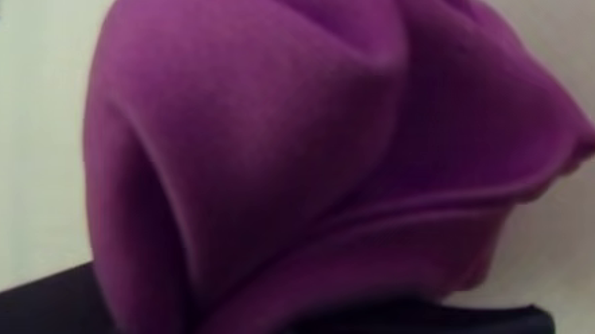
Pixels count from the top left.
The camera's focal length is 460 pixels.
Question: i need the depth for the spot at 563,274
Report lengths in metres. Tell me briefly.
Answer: Depth: 0.197 meters.

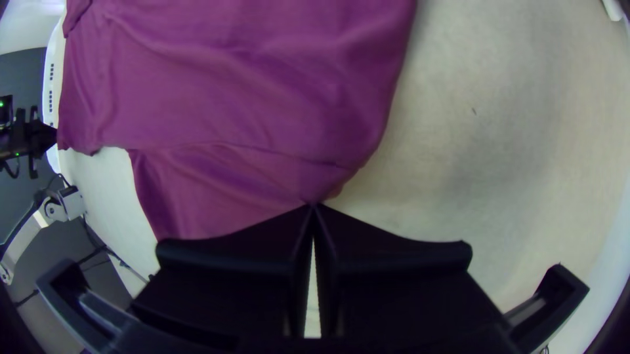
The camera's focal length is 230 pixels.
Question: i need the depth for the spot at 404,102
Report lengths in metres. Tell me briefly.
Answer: Depth: 0.106 meters.

